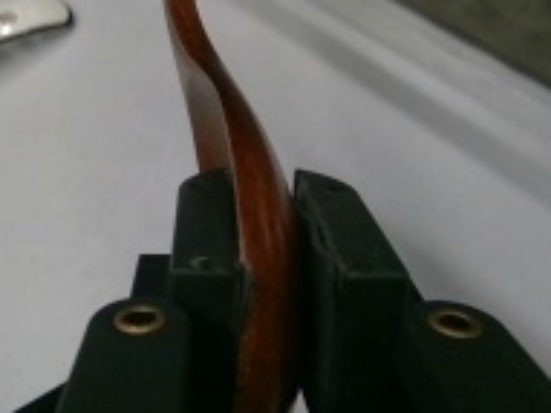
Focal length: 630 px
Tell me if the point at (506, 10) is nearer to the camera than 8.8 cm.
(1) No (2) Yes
1
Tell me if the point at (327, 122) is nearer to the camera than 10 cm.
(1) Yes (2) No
2
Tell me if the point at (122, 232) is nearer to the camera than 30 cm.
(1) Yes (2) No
1
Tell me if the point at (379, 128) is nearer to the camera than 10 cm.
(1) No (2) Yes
1
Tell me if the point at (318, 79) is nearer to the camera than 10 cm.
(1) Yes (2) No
2
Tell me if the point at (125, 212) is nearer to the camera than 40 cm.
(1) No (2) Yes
2
